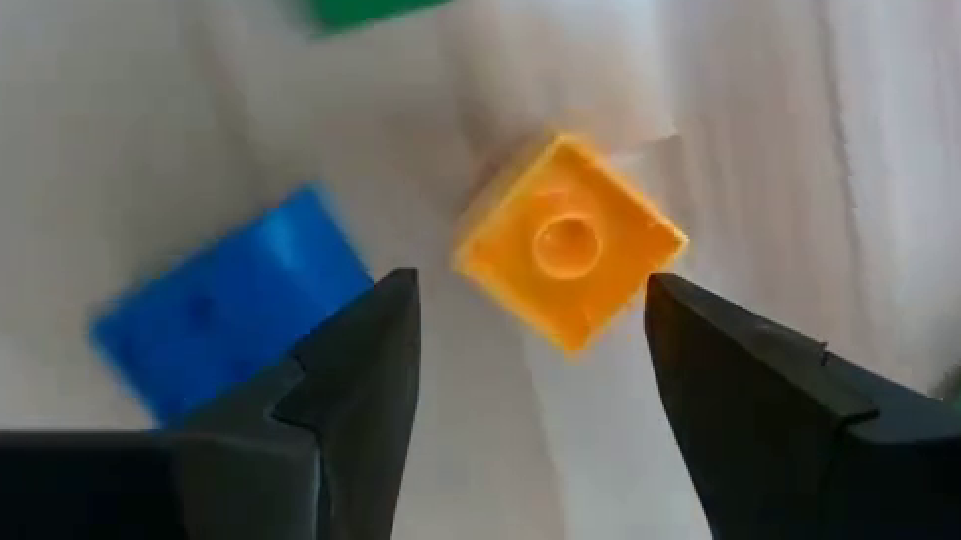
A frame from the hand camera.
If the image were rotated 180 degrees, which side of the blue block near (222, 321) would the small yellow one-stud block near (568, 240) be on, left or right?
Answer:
left
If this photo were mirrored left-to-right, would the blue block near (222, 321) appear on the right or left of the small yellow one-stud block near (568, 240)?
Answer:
right
